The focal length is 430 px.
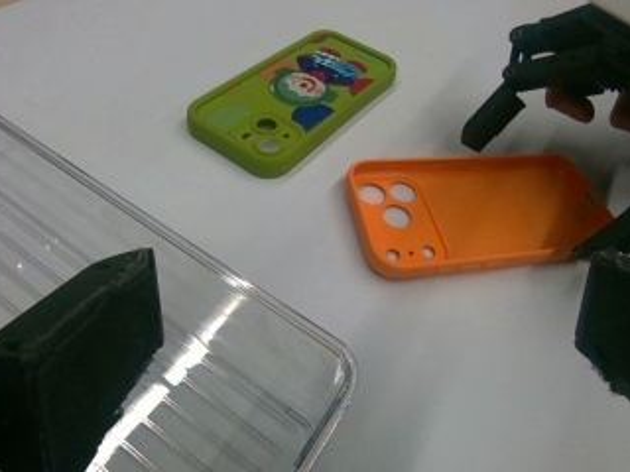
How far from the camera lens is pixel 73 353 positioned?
6.3 cm

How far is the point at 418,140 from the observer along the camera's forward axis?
28.4 centimetres

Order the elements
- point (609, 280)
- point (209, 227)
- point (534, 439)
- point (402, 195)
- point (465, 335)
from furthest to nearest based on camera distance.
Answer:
point (402, 195), point (209, 227), point (465, 335), point (534, 439), point (609, 280)

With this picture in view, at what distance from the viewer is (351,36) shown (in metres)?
0.358

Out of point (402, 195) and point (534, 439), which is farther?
point (402, 195)

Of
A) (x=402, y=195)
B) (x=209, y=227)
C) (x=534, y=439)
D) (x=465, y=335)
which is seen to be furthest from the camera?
(x=402, y=195)

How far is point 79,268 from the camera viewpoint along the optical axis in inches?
8.04

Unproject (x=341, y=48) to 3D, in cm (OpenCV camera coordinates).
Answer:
(2.1, -14.4, 32.5)

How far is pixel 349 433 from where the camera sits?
171mm

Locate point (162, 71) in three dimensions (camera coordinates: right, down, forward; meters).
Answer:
(-0.107, -0.115, 0.302)

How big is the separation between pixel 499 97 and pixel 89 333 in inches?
10.02

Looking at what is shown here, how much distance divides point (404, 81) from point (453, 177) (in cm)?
10.5

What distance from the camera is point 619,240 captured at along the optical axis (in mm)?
198

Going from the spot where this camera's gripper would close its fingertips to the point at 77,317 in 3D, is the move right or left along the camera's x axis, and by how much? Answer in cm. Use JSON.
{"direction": "left", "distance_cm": 4.9}

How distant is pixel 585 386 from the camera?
0.192 m

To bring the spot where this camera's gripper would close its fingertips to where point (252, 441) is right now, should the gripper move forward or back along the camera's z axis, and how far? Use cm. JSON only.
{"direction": "forward", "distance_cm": 5.2}

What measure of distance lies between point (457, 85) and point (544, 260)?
16.6 cm

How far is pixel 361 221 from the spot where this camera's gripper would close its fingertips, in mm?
116

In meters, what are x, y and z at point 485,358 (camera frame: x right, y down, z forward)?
(0.079, 0.057, 0.196)

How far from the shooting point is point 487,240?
23.6 cm

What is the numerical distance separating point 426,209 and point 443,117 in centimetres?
9.6

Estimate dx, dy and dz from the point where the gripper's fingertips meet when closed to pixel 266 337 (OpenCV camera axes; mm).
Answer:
(-35, 38, 79)

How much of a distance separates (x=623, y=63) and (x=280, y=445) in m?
0.236

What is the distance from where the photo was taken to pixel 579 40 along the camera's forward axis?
0.727 ft

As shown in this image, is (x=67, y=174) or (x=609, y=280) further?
(x=67, y=174)

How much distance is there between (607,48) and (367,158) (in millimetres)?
137

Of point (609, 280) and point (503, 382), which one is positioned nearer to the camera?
point (609, 280)
